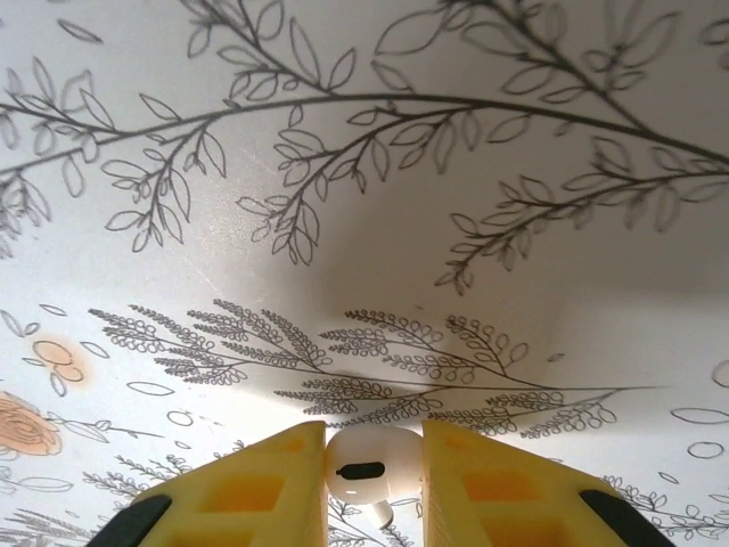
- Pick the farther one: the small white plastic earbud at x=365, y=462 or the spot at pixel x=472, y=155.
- The small white plastic earbud at x=365, y=462.
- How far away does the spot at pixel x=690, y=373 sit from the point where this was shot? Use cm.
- Maybe 8 cm.
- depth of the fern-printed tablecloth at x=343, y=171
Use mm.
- The camera is 67 mm from the fern-printed tablecloth at x=343, y=171.
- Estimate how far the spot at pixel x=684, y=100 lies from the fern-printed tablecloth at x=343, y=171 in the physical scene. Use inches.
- Roughly 2 in.
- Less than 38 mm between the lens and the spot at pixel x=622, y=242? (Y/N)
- N
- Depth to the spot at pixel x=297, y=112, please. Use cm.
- 6 cm, roughly.
